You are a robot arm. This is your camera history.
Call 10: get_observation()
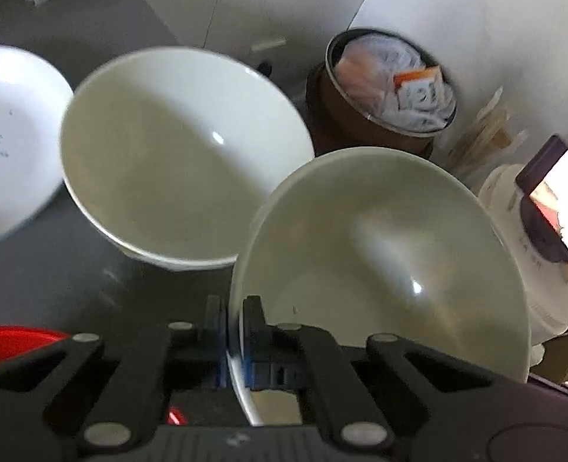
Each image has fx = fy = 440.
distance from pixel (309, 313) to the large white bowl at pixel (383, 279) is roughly 1.8 inches
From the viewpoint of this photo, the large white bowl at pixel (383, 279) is 8.9 inches away.
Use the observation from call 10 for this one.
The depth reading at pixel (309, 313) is 8.1 inches.
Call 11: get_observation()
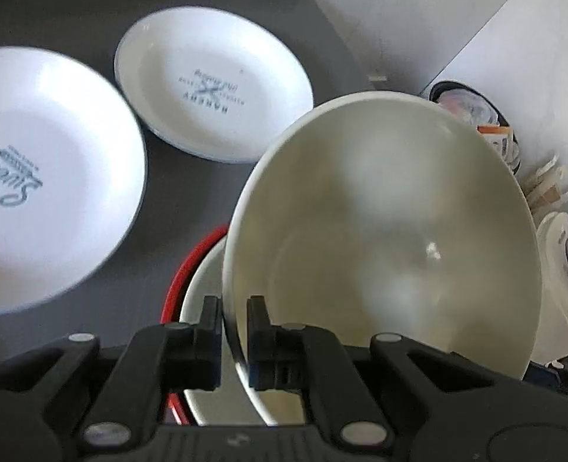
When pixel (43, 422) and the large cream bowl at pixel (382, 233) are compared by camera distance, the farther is the large cream bowl at pixel (382, 233).
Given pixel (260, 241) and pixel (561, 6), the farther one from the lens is pixel (561, 6).
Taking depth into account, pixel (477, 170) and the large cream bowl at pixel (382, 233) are 2.2 inches apart.
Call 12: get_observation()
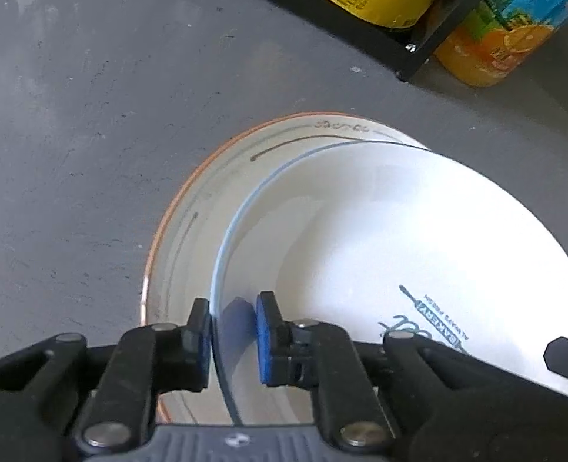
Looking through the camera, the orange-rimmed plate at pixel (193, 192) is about 7.0 inches away.
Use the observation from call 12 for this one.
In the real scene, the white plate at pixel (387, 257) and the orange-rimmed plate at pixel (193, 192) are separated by 3.8 inches, point to point.
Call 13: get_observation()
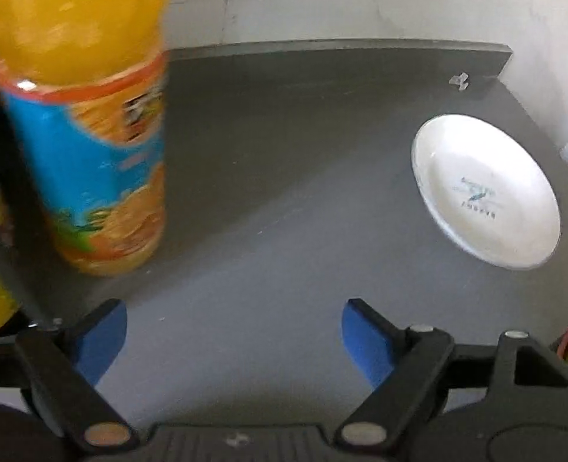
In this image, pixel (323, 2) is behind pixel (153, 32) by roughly 8.5 inches.
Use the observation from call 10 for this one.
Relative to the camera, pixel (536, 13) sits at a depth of 23.2 inches.
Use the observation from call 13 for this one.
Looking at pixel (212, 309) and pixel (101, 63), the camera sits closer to pixel (101, 63).
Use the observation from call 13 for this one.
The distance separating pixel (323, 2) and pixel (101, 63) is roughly 11.7 inches.
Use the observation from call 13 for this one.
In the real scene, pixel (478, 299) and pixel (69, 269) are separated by 13.2 inches, point to point.
